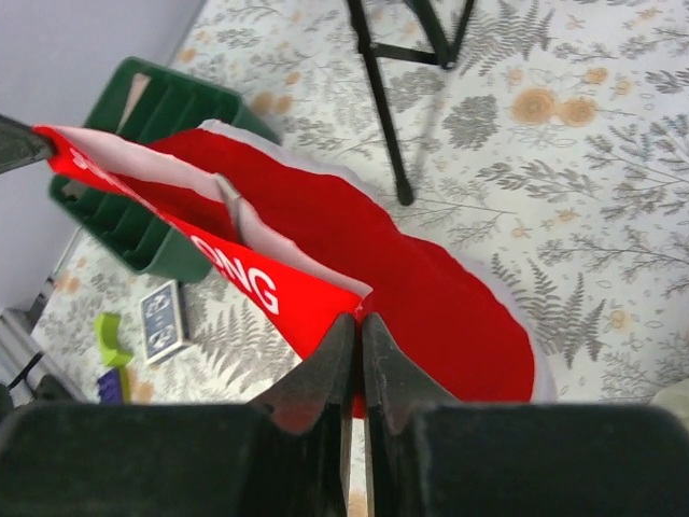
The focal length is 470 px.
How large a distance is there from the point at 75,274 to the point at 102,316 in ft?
0.49

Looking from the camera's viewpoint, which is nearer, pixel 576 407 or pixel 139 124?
pixel 576 407

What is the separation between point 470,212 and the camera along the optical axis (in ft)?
1.43

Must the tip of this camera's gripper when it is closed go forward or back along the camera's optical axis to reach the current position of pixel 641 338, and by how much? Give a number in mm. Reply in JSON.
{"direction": "forward", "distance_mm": 189}

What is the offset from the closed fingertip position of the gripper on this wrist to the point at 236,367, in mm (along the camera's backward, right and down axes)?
(-373, -125, 102)

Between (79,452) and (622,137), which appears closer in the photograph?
(79,452)

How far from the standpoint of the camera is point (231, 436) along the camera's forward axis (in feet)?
0.11

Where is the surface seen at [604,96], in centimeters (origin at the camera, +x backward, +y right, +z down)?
(-40.6, 23.2, -14.5)

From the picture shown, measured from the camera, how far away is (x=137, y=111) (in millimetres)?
667

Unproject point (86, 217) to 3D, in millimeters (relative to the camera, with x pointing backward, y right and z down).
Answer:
(-630, -342, -55)

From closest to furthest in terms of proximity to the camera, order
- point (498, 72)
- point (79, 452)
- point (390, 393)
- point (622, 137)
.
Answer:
1. point (79, 452)
2. point (390, 393)
3. point (622, 137)
4. point (498, 72)

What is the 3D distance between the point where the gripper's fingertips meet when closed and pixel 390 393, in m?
0.07

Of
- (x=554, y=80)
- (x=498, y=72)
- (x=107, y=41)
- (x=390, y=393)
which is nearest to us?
(x=390, y=393)

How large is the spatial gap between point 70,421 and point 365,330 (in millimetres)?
94

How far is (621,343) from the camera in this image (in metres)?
0.34

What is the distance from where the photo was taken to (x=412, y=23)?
54.5 cm

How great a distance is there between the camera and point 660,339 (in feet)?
1.09

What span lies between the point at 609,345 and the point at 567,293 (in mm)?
50

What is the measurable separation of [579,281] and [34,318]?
32.31 inches

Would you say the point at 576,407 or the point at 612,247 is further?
the point at 612,247

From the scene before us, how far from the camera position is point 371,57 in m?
0.37

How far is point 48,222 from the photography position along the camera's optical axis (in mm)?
813

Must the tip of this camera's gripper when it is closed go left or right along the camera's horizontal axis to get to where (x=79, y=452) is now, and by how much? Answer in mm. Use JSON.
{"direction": "left", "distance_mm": 23}

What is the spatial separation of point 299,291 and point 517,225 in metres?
0.30

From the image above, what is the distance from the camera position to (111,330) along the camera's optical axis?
0.64m

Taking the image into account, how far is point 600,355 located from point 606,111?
21.4cm

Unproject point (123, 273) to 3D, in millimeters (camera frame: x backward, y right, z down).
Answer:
(-677, -316, 21)
